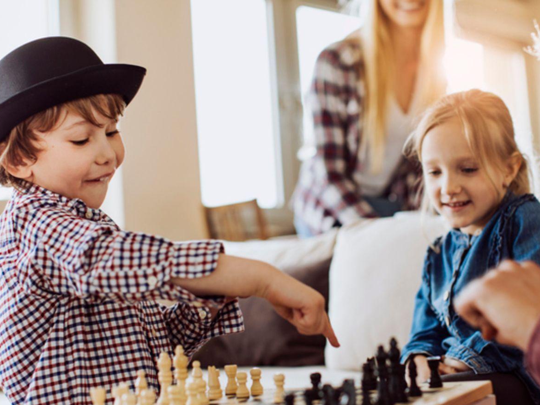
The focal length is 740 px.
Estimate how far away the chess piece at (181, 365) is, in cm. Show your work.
Endpoints: (180, 345), (180, 386)
Actual size ≈ 6.0 cm
Size in pixels = 386 - 345 = 41 px
Distance from the camera = focal length * actual size / size in pixels = 740 * 6.0 / 41 = 108.3 cm
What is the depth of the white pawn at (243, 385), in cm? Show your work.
Endpoints: (242, 371), (242, 398)
Actual size ≈ 4.3 cm
Size in pixels = 398 - 371 = 27 px
Distance from the camera = focal length * actual size / size in pixels = 740 * 4.3 / 27 = 117.9 cm
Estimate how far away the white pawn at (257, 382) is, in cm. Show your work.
Endpoints: (255, 367), (256, 397)
Actual size ≈ 4.7 cm
Size in pixels = sqrt((256 - 255)^2 + (397 - 367)^2) = 30 px
Distance from the camera = focal length * actual size / size in pixels = 740 * 4.7 / 30 = 115.9 cm
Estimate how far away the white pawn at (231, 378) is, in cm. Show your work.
Endpoints: (230, 364), (231, 396)
Actual size ≈ 5.1 cm
Size in pixels = sqrt((231 - 230)^2 + (396 - 364)^2) = 32 px
Distance from the camera = focal length * actual size / size in pixels = 740 * 5.1 / 32 = 117.9 cm
